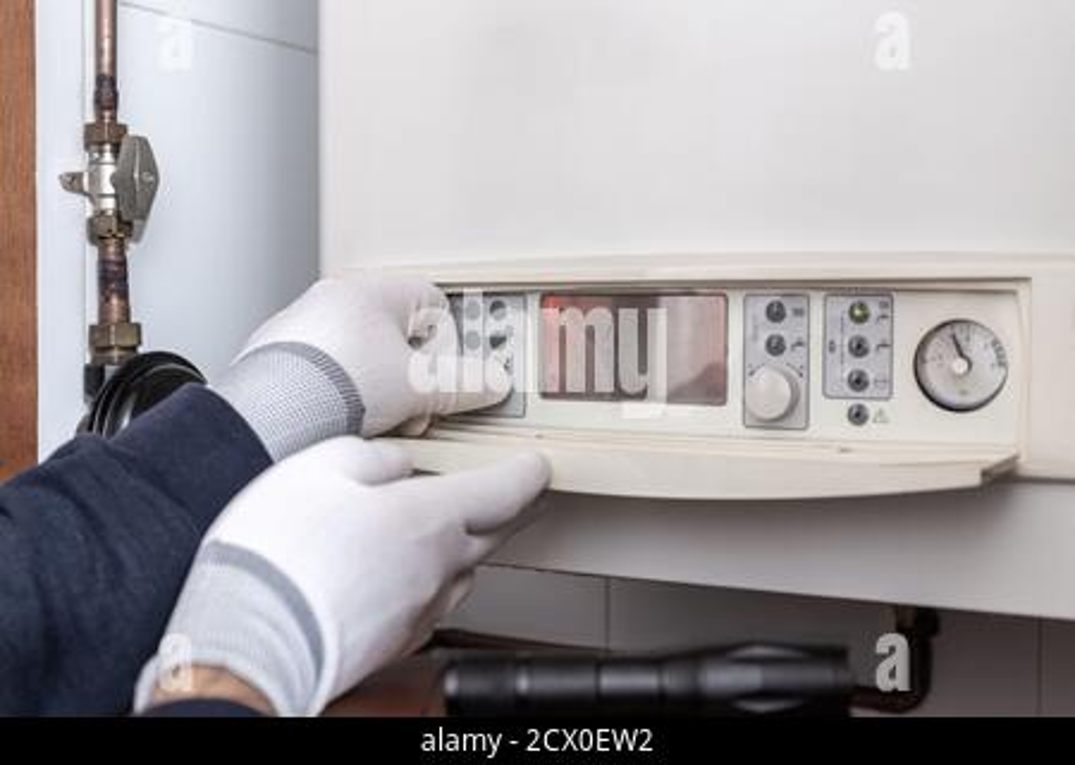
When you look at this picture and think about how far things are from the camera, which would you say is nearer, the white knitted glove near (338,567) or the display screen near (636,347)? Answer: The white knitted glove
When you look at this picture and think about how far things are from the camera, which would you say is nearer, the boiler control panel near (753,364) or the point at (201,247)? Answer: The boiler control panel near (753,364)
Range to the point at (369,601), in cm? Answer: Approx. 80.0 centimetres
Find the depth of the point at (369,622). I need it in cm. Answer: Approx. 80.1 centimetres
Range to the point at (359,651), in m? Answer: Approx. 0.797 metres
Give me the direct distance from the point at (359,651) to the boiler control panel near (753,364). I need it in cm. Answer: Approx. 25.0 centimetres
